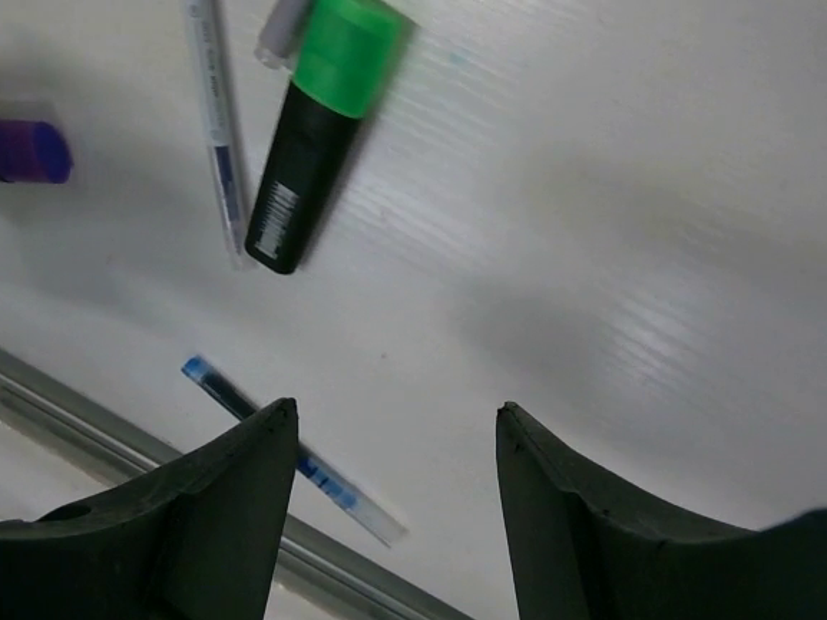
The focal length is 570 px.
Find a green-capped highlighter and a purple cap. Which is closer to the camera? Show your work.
Green-capped highlighter: pixel (351, 39), depth ≈ 16.9 cm
Purple cap: pixel (26, 151), depth ≈ 23.6 cm
Depths: 16.9 < 23.6
Closer to the camera: green-capped highlighter
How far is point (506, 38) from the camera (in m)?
0.167
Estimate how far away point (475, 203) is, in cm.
19.5
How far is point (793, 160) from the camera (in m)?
0.157
